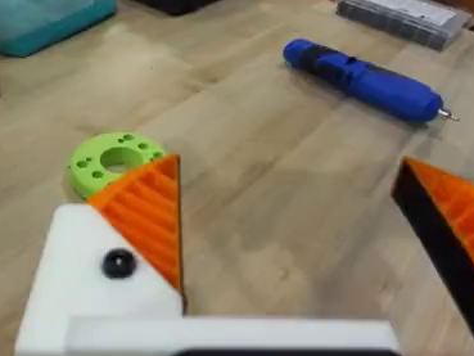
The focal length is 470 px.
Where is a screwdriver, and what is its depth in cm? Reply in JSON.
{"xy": [387, 90], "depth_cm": 54.5}
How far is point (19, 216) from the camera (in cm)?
37.8
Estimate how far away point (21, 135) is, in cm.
46.1
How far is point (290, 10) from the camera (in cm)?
81.5
